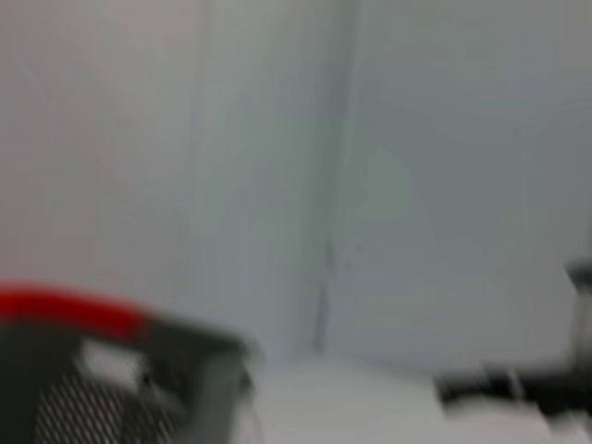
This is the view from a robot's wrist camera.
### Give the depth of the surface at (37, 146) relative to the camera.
48.1 cm

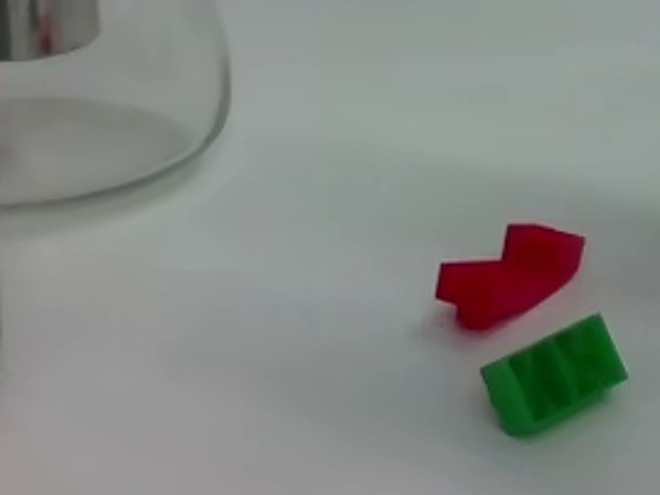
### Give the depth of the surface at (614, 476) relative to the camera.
30.5 cm

